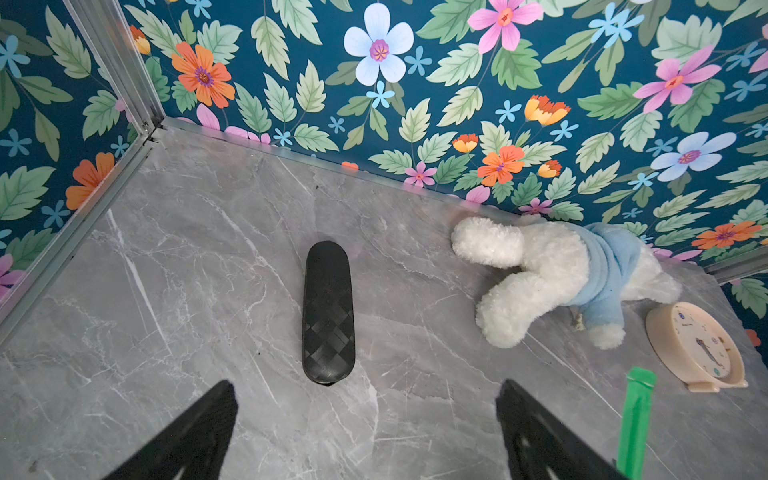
the plush toy at (588, 267) side-to-side offset	Right: 29.0 cm
